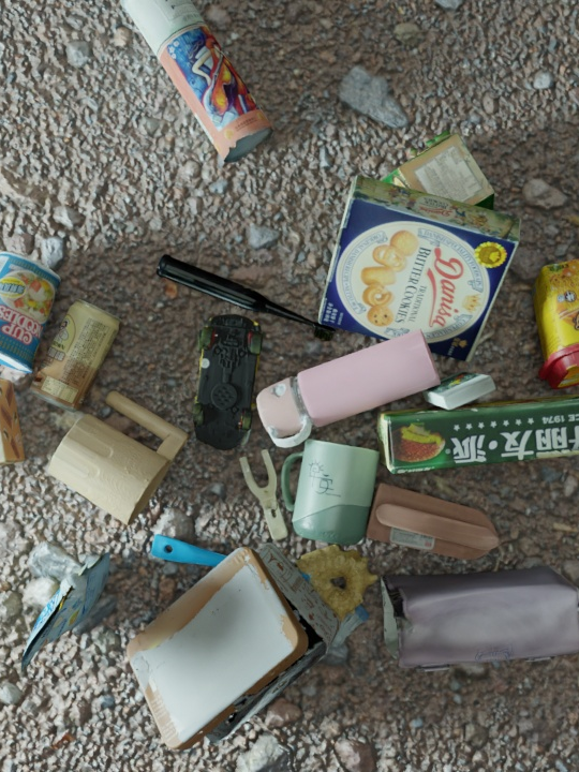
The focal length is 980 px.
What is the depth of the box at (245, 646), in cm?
100.9
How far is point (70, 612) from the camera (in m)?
0.987
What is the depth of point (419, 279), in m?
1.040
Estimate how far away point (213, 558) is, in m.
1.072
